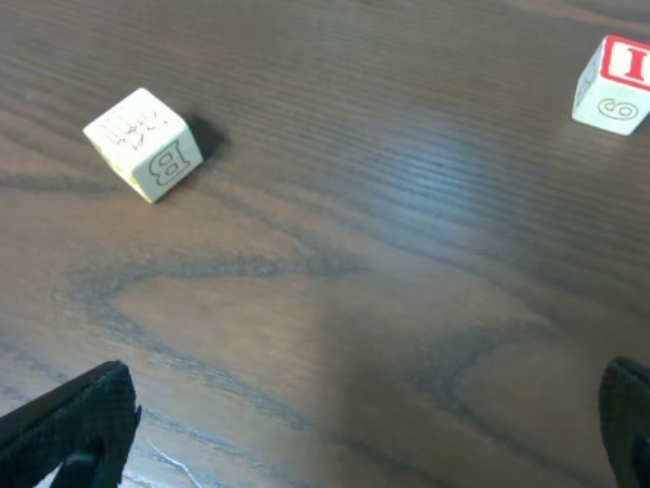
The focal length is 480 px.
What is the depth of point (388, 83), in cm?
24.4
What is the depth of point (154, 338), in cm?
18.3
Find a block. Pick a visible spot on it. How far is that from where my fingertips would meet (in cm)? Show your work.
Where the fingertips would meet: pixel (358, 399), depth ≈ 9.5 cm
Block: pixel (624, 77), depth ≈ 21.1 cm
Forward = object depth − fingertip depth = 21.1 − 9.5 = 11.6 cm
Right of the fingertips ≈ 11.8 cm
Down from the fingertips ≈ -10.0 cm
Total distance = √(forward² + right² + down²) = √(11.6² + 11.8² + (-10.0)²) = 19.3 cm
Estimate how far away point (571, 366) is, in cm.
18.4
